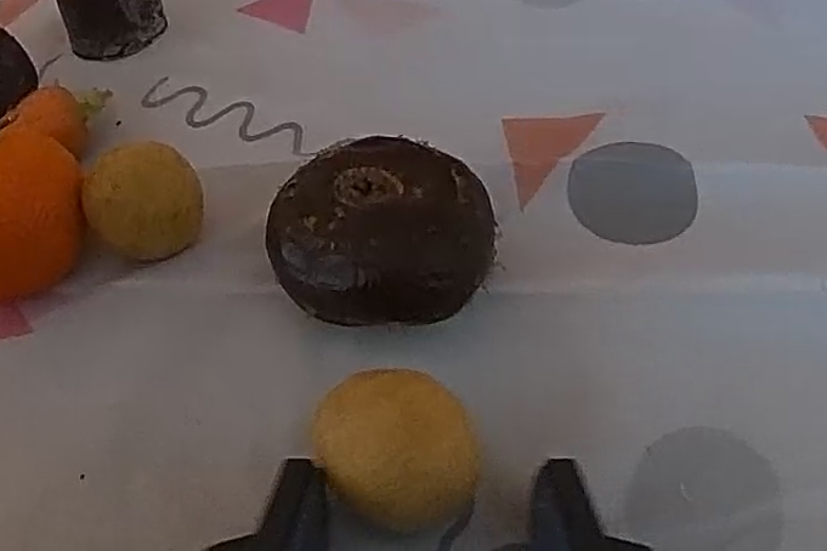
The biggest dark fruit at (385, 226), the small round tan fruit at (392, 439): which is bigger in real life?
The biggest dark fruit
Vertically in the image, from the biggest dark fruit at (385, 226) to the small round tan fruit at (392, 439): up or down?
Down
